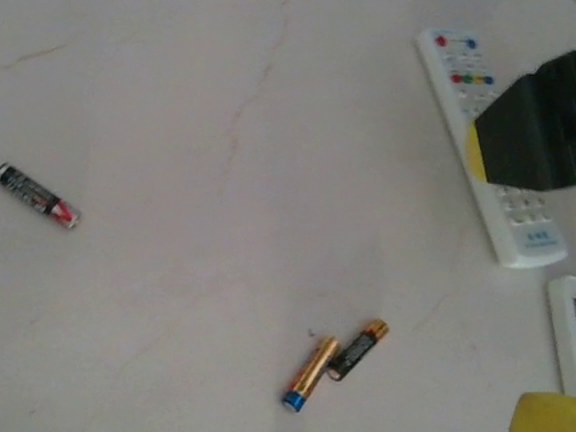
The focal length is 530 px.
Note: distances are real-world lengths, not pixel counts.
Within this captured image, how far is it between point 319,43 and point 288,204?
125 mm

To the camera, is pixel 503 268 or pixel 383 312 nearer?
pixel 383 312

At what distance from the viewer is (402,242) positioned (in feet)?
1.082

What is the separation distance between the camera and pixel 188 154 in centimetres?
28.4

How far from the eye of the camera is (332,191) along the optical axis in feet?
1.049

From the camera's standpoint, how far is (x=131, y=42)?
0.293m

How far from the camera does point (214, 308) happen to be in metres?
0.261

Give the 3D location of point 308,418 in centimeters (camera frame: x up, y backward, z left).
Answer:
(-10.2, -26.3, -1.0)

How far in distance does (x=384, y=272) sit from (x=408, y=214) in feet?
0.152

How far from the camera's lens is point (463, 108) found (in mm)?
372

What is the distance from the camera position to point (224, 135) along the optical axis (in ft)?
0.981

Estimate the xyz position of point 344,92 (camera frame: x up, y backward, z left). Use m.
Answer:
(0.081, -0.353, -0.037)

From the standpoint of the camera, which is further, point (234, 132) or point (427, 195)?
point (427, 195)

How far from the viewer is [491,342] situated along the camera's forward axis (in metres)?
0.334

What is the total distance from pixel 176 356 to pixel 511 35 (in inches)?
15.39

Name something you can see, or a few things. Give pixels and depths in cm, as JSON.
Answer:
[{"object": "white table", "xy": [211, 42], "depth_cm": 31.8}, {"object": "batteries", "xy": [314, 374], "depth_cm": 26.5}]

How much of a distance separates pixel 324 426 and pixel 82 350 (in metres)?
0.126

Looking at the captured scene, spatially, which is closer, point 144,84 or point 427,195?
point 144,84
